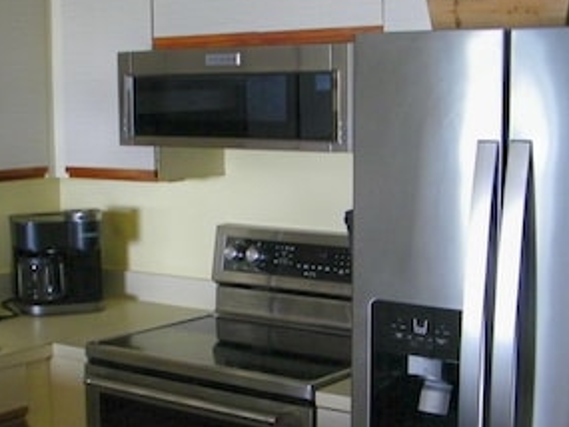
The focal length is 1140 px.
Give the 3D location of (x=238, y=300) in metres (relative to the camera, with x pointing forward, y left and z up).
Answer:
(3.26, 0.13, -0.25)

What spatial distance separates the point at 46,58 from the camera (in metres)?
3.51

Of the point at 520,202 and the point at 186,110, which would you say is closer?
the point at 520,202

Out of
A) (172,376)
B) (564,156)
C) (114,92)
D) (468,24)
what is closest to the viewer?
(564,156)

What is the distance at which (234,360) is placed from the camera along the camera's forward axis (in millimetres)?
2789

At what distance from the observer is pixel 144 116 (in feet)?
10.0

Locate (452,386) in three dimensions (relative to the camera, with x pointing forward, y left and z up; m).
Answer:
(2.16, -0.32, -0.33)

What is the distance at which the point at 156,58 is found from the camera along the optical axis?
300cm

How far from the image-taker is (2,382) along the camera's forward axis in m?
2.98

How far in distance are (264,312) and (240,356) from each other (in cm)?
38

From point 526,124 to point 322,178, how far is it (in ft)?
3.95

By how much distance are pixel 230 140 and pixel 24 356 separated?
81 centimetres

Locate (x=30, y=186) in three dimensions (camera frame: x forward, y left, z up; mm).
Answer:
(3752, 827, 86)

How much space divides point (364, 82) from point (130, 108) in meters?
1.05

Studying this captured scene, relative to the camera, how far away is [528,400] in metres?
2.02

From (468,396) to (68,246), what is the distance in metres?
1.73

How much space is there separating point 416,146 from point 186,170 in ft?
4.25

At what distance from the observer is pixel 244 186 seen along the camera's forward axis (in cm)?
334

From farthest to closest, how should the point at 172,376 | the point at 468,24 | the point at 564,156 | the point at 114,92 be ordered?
the point at 114,92, the point at 172,376, the point at 468,24, the point at 564,156

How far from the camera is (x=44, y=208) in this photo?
12.5 feet

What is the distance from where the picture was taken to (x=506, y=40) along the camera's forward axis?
202 cm

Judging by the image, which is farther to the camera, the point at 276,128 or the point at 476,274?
the point at 276,128

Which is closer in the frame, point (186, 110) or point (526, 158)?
point (526, 158)
